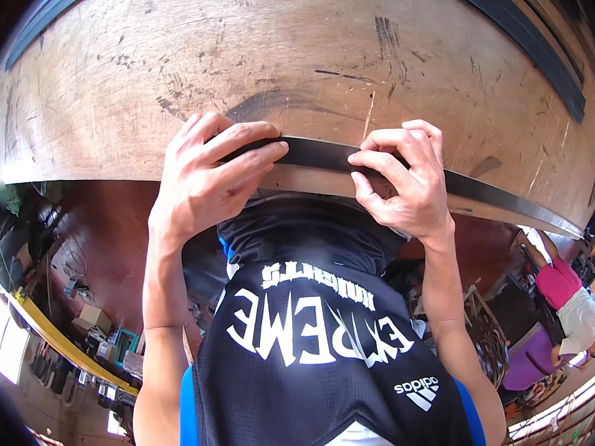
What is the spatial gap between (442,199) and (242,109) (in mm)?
222

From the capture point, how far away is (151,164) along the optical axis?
22.8 cm

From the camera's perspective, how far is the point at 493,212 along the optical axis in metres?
0.278

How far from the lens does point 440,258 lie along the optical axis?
247 mm

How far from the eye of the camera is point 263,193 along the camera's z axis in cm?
42.4

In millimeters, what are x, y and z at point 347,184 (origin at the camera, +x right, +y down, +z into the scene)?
(55, -43, 248)

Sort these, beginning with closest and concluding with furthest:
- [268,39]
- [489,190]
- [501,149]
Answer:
[268,39] → [501,149] → [489,190]

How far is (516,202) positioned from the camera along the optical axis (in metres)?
0.261

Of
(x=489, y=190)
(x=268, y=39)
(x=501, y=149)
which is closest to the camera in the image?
(x=268, y=39)

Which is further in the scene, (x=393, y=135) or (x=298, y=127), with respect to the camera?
(x=298, y=127)

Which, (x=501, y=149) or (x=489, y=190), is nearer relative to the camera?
(x=501, y=149)

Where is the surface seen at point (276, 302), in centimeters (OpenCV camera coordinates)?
(-2.8, 10.0, 27.5)

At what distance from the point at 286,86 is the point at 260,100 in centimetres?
2.8

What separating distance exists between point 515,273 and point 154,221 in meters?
3.366

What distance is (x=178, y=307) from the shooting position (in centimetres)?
30.2

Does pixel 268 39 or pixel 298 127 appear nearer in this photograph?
pixel 268 39

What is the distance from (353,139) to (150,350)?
37.8cm

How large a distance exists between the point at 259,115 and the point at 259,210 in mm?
211

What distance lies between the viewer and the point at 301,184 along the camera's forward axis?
252mm

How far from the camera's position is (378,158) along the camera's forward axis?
18.7 centimetres

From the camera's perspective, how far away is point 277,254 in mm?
357

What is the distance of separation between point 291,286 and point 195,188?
6.88 inches

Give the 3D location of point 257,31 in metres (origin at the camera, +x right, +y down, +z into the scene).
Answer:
(-0.041, -0.176, 0.153)
